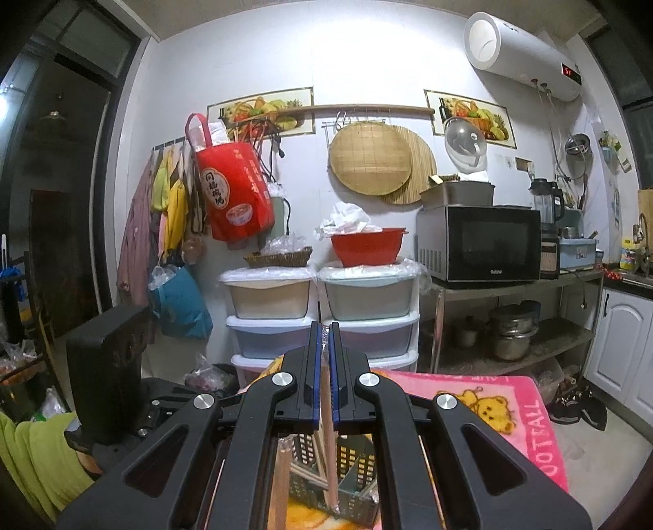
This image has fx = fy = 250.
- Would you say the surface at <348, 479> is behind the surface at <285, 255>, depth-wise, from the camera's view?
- No.
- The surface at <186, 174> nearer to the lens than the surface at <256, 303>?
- No.
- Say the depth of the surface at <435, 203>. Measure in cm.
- 88.0 cm.
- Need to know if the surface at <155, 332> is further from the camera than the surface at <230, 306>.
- Yes.
